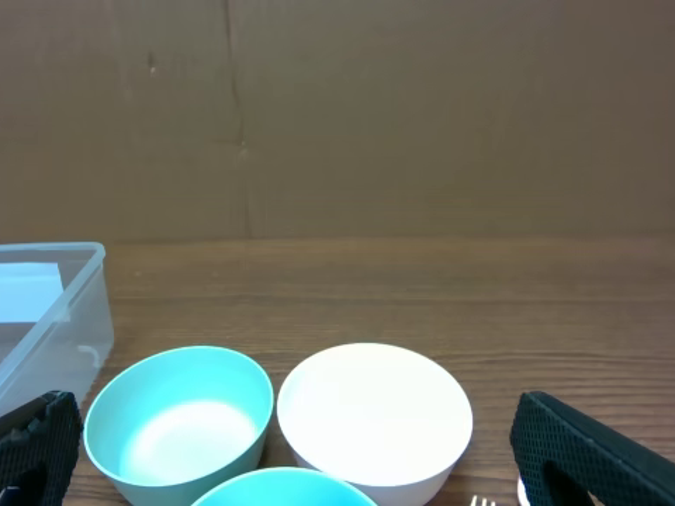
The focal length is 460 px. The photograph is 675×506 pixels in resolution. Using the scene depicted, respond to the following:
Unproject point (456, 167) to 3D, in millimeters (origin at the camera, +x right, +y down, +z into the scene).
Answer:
(149, -108, 598)

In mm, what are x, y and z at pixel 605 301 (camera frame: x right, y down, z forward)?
(268, 49, 489)

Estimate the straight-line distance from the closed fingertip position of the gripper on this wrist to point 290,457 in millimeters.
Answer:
241

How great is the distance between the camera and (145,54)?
52.5 cm

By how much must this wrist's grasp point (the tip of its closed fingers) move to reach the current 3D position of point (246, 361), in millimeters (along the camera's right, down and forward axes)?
(-56, 45, 232)

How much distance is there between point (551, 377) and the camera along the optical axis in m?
0.387

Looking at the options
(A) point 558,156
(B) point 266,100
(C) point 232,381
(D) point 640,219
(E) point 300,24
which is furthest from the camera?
(D) point 640,219

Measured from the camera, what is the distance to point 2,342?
411 millimetres

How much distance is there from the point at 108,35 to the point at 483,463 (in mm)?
579

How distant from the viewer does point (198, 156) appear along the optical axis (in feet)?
1.915

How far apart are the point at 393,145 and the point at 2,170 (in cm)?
53.4

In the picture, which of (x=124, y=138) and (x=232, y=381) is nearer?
(x=232, y=381)

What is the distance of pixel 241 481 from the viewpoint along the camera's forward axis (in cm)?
23.9

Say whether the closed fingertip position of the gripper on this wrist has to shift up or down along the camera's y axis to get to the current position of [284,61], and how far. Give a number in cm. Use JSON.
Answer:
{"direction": "up", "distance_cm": 26.2}

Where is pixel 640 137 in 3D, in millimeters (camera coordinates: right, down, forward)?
(363, -140, 586)

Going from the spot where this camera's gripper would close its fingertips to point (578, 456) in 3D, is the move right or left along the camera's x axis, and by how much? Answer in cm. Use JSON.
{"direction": "right", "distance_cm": 4.9}

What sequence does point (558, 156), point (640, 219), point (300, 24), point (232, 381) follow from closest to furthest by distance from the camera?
point (232, 381) → point (300, 24) → point (558, 156) → point (640, 219)

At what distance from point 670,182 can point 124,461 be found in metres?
0.682

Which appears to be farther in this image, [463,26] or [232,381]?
[463,26]

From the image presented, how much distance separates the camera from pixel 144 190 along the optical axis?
602mm

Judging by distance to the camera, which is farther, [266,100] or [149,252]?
[149,252]

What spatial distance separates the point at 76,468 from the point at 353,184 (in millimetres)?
439

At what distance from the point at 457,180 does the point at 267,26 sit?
0.988ft

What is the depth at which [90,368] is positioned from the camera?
1.194ft

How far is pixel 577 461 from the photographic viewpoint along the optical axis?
79mm

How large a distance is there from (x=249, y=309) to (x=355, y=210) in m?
0.220

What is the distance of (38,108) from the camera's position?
1.802ft
